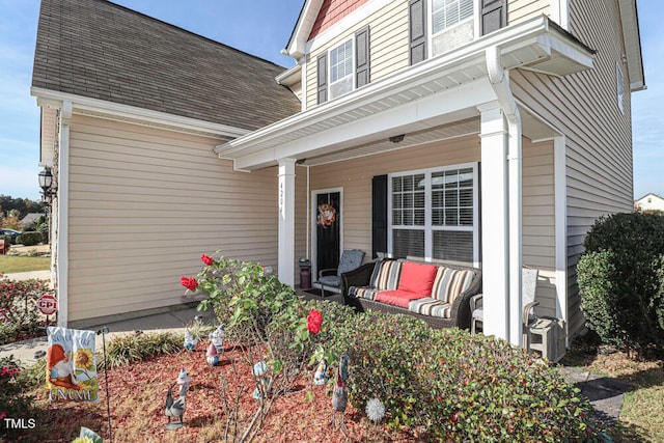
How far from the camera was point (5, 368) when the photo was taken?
2.40 metres

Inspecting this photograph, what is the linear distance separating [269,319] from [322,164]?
15.2ft

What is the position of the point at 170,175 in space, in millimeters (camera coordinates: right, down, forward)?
(-2888, -817, 5730)

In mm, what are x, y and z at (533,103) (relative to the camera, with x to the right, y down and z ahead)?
(2144, -1256, 3400)

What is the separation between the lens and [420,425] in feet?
7.48

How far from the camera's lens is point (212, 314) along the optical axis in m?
5.61

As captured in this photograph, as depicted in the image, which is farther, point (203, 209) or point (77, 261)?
point (203, 209)

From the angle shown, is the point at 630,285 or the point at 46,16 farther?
the point at 46,16

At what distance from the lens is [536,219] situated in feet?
14.2

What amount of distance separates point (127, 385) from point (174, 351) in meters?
0.82

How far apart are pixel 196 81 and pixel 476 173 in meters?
6.03

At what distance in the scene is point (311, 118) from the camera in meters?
4.17

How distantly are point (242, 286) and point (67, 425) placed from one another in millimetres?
1638

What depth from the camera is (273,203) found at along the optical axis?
7.18m

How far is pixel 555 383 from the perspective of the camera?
1856 millimetres

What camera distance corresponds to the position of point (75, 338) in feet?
7.29

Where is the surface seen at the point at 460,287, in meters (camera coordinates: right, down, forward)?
(1.76, 0.91, 4.41)

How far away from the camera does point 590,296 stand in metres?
3.84

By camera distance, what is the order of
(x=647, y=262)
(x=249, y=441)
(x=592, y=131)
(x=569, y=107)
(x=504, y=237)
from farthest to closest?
(x=592, y=131), (x=569, y=107), (x=647, y=262), (x=504, y=237), (x=249, y=441)

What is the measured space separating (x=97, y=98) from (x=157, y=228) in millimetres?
2172

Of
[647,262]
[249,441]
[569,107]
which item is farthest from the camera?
[569,107]

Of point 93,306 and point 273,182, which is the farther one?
point 273,182

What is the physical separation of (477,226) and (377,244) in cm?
196
